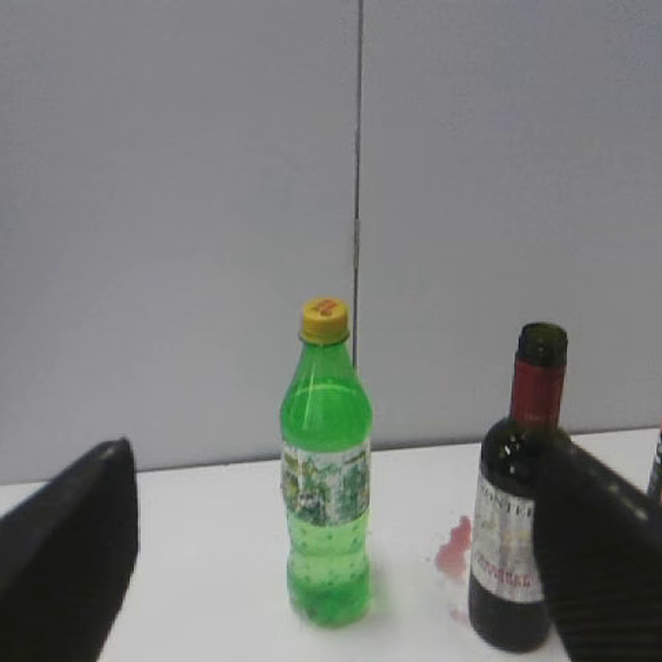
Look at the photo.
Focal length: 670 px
Operator: Someone sharing the camera's viewpoint is told to glance toward the red spill @ (454, 550). With 12 o'clock straight ahead, should they glance nearer 9 o'clock or 3 o'clock?
A: 9 o'clock
B: 3 o'clock
Robot: B
Operator: For the red spill @ (454, 550) to be kept by the crop, which half of the frame should be trimmed off, left or right?
A: left
B: right
Robot: A
Operator: If the robot kept only the right half of the image, would the wine bottle @ (517, 539) still be visible?
A: no
B: yes
Robot: B
